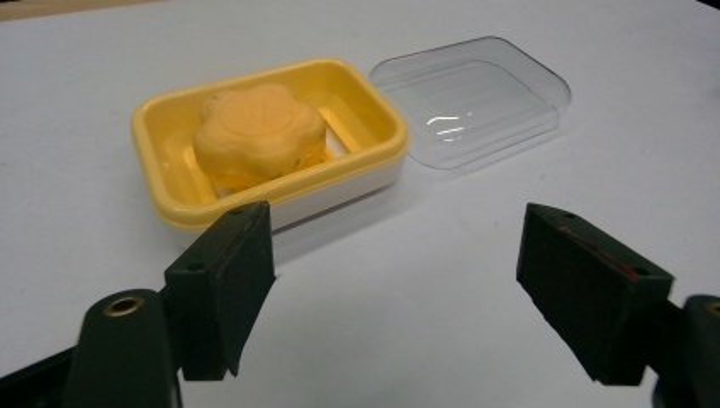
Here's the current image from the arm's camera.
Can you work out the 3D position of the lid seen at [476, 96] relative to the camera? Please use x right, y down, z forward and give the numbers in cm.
[8.9, -8.3, 28.1]
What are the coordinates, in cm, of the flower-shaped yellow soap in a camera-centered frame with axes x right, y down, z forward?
[-4.6, -2.9, 16.7]
